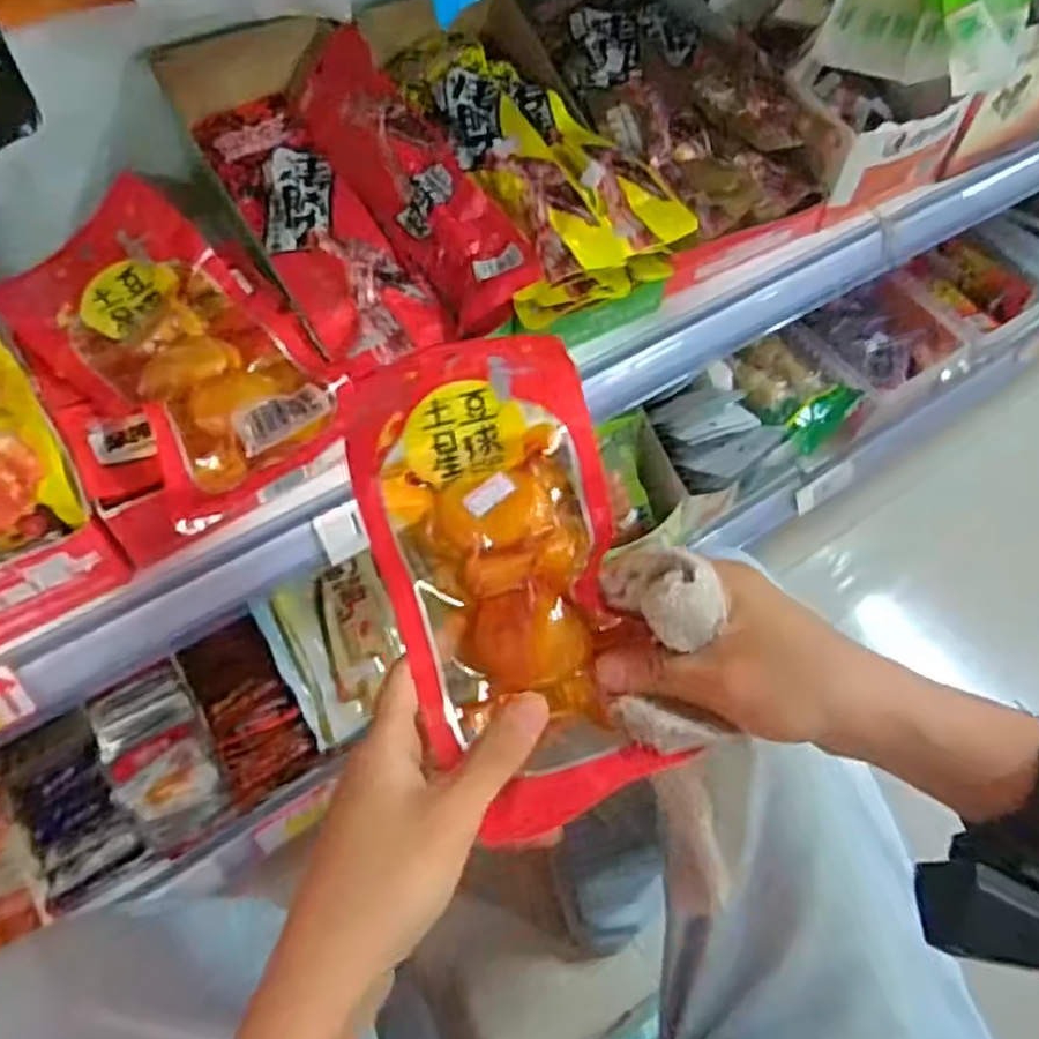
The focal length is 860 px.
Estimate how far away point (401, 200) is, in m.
0.55
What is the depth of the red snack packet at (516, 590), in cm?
37.5
